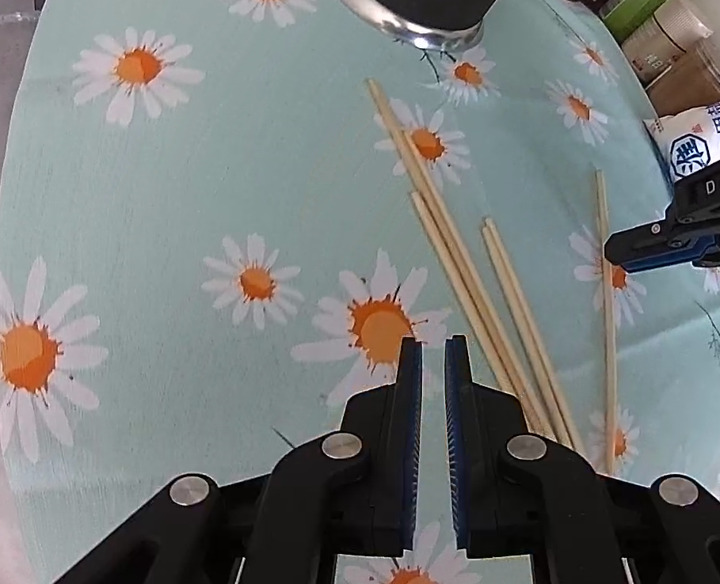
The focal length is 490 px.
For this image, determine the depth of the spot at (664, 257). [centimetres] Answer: It's roughly 22.5cm from the lens.
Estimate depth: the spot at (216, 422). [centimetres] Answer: Maybe 15.8cm.
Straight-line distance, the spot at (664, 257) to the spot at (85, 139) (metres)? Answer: roughly 0.285m
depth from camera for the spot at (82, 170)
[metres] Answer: Its depth is about 0.167m.
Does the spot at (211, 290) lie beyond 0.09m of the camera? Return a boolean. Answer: true
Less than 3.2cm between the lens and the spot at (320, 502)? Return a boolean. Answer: false
